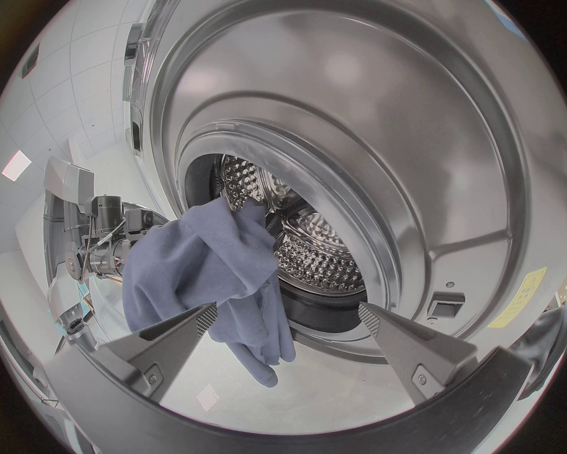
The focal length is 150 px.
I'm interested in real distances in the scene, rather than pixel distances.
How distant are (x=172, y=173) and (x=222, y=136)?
17.2 cm

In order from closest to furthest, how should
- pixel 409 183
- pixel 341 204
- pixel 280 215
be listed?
pixel 409 183
pixel 341 204
pixel 280 215

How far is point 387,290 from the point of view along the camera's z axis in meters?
0.084

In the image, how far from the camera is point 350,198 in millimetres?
69

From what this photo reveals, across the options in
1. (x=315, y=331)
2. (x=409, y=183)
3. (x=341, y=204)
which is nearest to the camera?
(x=409, y=183)

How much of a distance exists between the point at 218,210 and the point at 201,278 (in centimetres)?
6.1

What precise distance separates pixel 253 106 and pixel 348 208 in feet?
0.243

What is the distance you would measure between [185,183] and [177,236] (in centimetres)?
9.2

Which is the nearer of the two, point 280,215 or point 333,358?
point 333,358

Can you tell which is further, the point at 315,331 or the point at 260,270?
the point at 315,331

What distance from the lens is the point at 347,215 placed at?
74mm

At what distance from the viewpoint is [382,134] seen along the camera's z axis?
4.6cm

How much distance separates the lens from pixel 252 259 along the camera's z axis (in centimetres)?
12.4

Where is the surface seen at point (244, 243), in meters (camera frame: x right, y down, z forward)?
(-0.032, 0.015, 0.126)

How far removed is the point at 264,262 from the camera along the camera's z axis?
129 millimetres

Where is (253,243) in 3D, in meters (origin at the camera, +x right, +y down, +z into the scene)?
(-0.026, 0.015, 0.131)

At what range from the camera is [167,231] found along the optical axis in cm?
12.1

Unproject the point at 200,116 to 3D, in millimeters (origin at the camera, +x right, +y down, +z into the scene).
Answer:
(-65, -86, 96)

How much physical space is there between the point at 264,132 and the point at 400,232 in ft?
0.283

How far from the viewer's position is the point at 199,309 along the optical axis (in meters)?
0.081

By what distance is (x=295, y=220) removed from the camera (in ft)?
1.757
